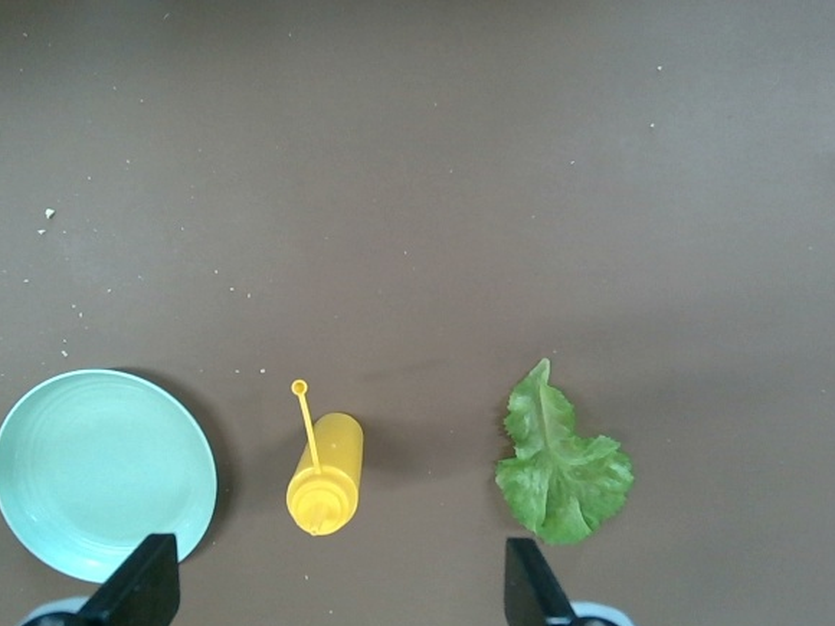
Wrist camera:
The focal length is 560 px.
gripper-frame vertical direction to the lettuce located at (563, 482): Down
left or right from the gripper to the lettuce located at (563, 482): Right
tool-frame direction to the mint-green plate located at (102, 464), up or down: Down
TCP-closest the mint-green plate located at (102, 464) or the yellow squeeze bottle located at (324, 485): The yellow squeeze bottle
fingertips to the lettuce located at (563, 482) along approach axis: 324 millimetres
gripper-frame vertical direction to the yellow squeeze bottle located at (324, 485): Down
